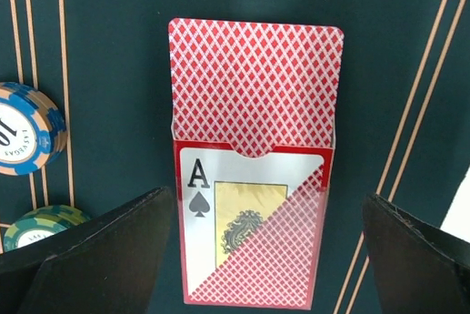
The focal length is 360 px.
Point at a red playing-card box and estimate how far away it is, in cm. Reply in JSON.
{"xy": [255, 84], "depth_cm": 13.6}
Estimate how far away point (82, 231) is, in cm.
9.7
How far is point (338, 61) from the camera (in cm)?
13.3
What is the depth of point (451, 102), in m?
0.160
